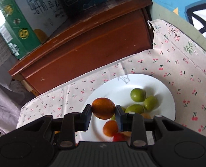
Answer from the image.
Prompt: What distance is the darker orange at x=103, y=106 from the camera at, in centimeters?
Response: Roughly 14.1 cm from the viewpoint.

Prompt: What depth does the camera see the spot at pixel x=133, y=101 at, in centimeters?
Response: That's 25.9 cm.

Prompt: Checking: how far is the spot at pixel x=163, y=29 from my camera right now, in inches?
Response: About 10.0 in.

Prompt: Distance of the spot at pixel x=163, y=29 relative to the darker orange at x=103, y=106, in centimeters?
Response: roughly 24.1 cm

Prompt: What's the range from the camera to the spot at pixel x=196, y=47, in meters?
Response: It's roughly 0.156 m from the lens.

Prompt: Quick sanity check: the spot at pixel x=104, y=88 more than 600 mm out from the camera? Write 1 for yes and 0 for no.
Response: 0

